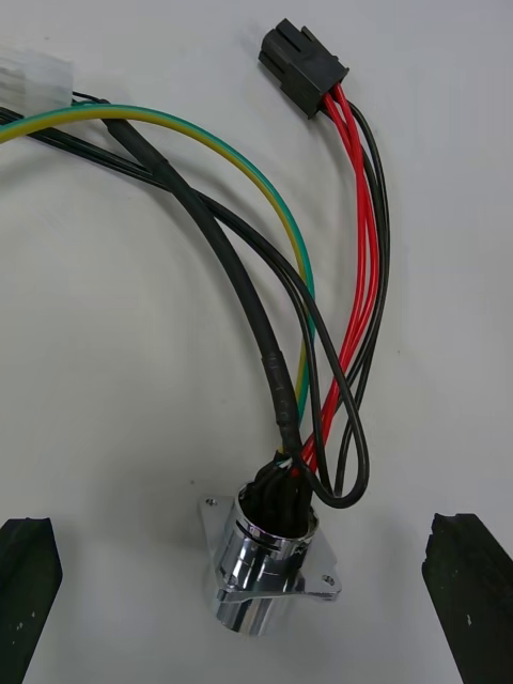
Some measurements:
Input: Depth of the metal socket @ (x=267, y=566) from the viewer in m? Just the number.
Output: 0.099
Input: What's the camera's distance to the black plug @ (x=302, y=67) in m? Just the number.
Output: 0.126
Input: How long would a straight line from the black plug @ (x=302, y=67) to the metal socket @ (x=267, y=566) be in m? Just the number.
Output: 0.140
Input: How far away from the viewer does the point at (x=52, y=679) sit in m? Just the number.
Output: 0.111
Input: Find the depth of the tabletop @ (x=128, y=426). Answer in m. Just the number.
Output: 0.118
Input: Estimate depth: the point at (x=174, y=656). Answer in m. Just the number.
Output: 0.118
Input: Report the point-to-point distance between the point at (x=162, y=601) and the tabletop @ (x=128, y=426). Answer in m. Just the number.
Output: 0.050
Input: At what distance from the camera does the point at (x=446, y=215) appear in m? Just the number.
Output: 0.141
